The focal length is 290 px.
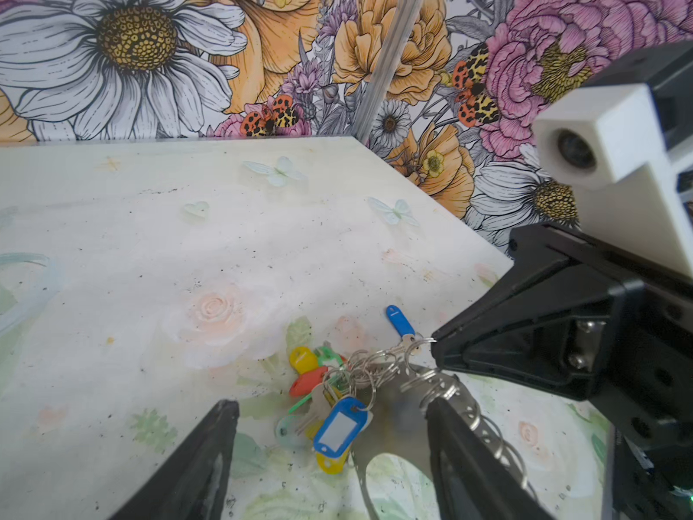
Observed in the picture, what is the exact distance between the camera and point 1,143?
1.183 ft

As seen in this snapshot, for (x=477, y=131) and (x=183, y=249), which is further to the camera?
(x=477, y=131)

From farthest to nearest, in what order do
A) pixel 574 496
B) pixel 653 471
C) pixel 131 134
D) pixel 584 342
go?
pixel 131 134 → pixel 653 471 → pixel 574 496 → pixel 584 342

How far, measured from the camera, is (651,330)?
5.25 inches

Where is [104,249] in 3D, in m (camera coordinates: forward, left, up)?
(0.294, 0.256, 0.010)

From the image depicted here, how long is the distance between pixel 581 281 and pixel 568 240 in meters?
0.035

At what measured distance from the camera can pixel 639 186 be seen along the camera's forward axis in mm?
122

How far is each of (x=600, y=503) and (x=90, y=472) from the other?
1.487ft

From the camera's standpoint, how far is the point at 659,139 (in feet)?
0.355

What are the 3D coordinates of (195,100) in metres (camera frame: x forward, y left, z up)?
(0.500, 0.270, 0.267)

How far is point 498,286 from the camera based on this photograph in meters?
0.158

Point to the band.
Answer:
[395,414]

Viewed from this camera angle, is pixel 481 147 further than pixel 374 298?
Yes

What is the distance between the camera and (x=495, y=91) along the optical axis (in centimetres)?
63.9

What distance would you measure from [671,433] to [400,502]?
0.188 meters

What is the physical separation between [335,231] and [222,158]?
23.2 centimetres

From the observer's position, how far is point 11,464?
0.175 metres

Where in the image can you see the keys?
(337, 428)

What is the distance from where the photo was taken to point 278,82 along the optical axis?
593 mm
